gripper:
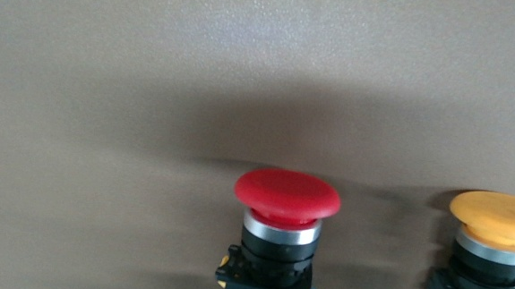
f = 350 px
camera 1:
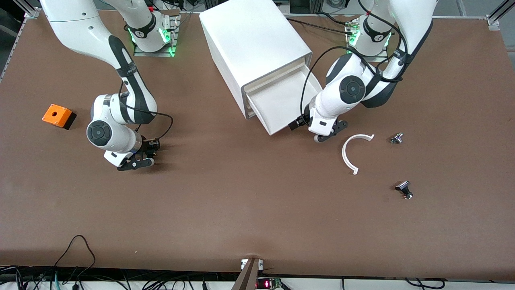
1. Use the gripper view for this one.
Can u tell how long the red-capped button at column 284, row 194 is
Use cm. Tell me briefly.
About 3.9 cm.
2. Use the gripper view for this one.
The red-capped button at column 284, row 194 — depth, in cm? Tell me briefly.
Roughly 12.2 cm from the viewpoint.
